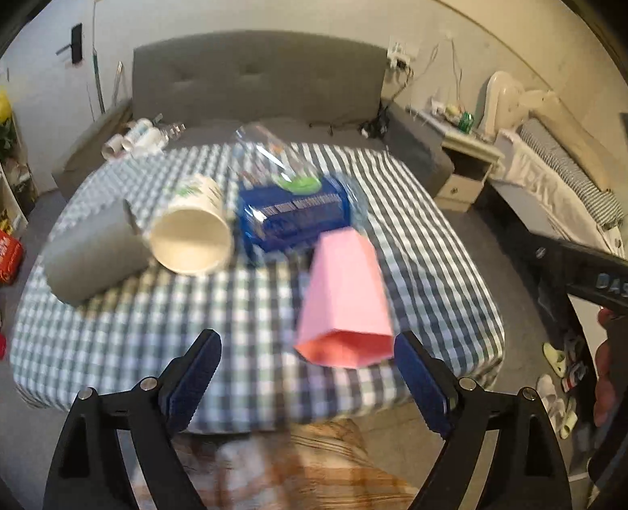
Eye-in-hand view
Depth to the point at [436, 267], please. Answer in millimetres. 267
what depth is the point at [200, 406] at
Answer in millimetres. 139
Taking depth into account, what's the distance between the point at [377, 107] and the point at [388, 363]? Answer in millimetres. 1169
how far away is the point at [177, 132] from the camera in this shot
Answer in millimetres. 793
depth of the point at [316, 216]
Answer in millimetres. 204
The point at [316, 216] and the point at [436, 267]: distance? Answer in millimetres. 162
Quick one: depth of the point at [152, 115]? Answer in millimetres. 821
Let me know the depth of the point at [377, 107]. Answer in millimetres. 1008
